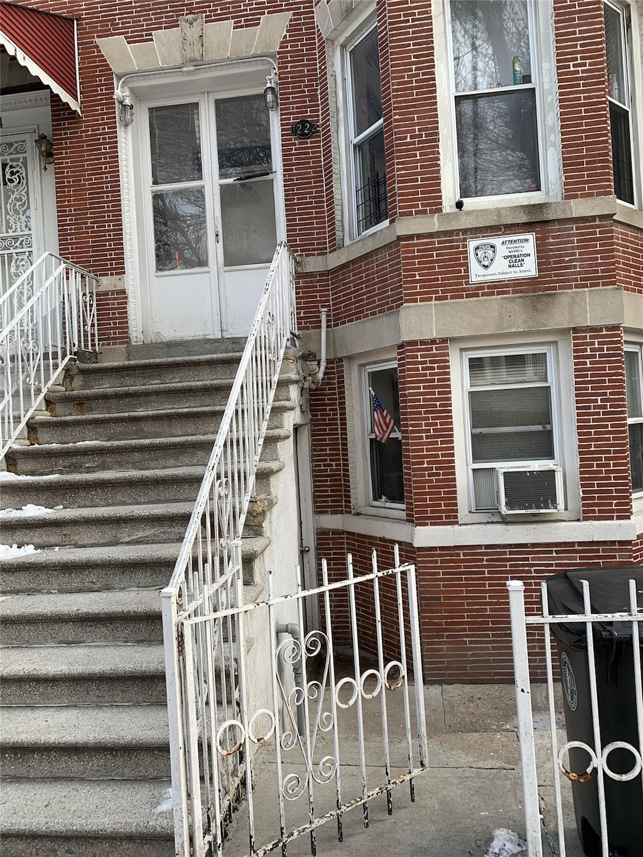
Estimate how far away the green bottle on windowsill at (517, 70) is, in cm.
602.0
